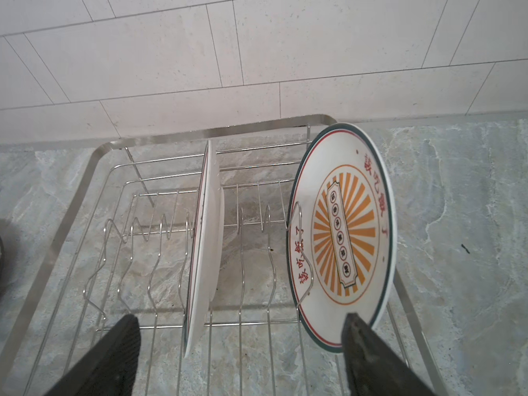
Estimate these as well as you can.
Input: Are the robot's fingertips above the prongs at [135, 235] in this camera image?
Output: No.
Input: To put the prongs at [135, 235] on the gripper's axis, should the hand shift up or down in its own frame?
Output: Down.
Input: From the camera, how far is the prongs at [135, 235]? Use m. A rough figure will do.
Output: ~0.39 metres.
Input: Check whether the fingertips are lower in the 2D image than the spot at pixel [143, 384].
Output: No.
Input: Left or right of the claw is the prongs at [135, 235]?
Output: Left.
